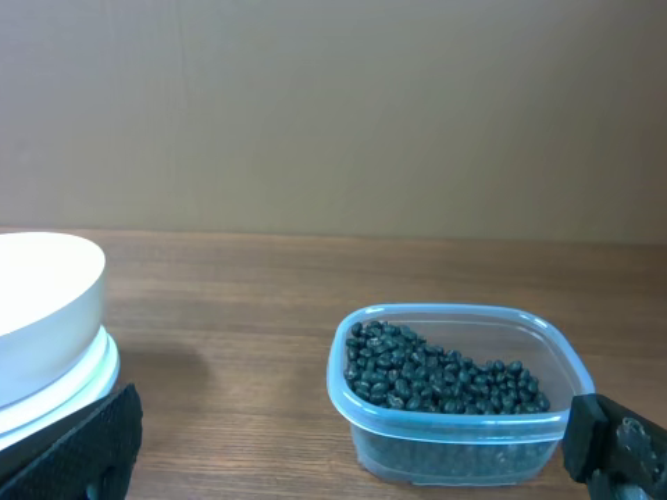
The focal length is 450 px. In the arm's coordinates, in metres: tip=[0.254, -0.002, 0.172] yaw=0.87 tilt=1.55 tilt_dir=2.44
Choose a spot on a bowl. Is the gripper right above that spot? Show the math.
Bowl: pixel (11, 285)
Spot straight below the gripper: below the picture
Error right in the picture ≈ -0.283 m
Error up in the picture ≈ 0.244 m
Picture right, in the arm's axes = (cos(yaw), sin(yaw)) = (cos(0.87), sin(0.87)) = (0.645, 0.764)
Picture up, in the arm's axes = (-sin(yaw), cos(yaw)) = (-0.764, 0.645)
Move = error right × picture right + error up × picture up = -0.283 × (0.645, 0.764) + 0.244 × (-0.764, 0.645) = (-0.369, -0.059) m
Target = tip + move = (0.254, -0.002) + (-0.369, -0.059) = (-0.115, -0.061) m
Length of the move = √((-0.369)² + (-0.059)²) = 0.374 m
Lined up (within 0.02 m)? 0.374 ≥ 0.02, so no
